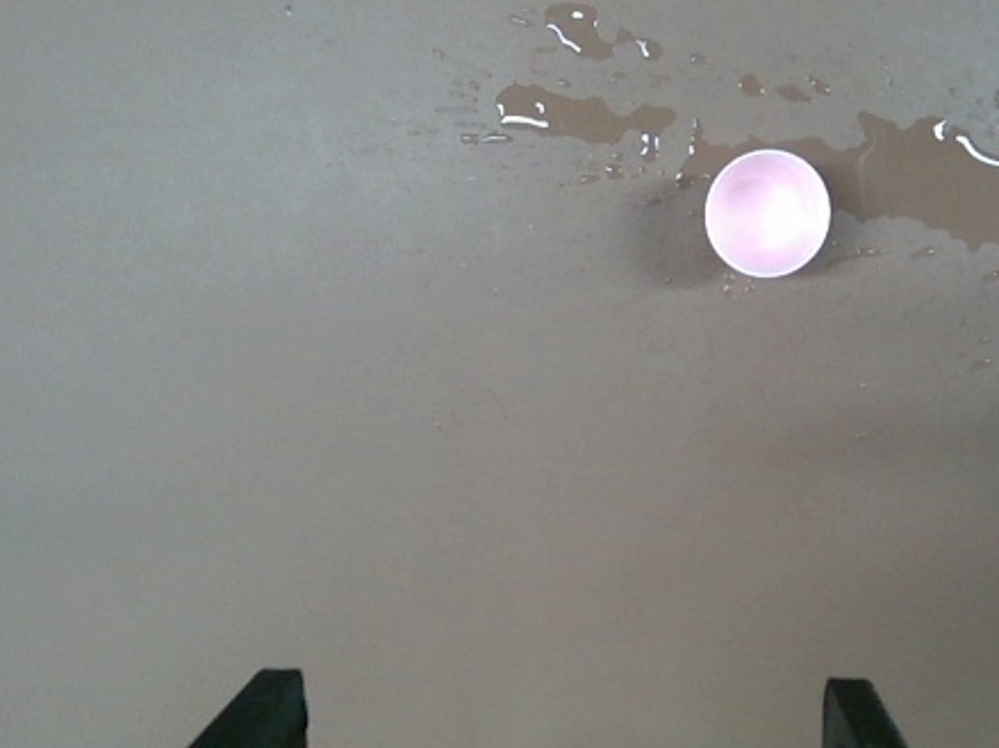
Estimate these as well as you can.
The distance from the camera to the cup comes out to 562 mm.
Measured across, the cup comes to 80 mm.
